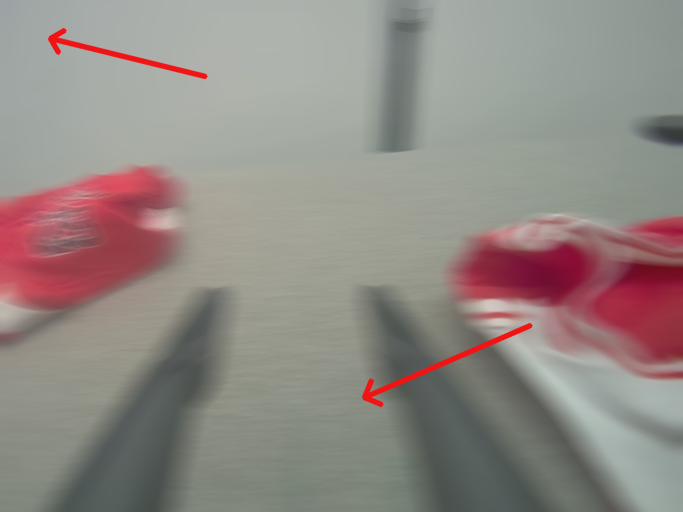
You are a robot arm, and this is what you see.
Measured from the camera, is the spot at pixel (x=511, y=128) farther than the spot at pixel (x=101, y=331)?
yes
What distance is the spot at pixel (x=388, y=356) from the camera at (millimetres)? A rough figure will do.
around 83mm
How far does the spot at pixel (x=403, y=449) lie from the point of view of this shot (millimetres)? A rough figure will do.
around 161mm
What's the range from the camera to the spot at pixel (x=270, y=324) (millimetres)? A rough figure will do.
around 210mm
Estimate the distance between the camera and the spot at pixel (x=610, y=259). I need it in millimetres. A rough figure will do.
around 158mm
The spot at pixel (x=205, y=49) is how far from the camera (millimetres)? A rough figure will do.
around 591mm
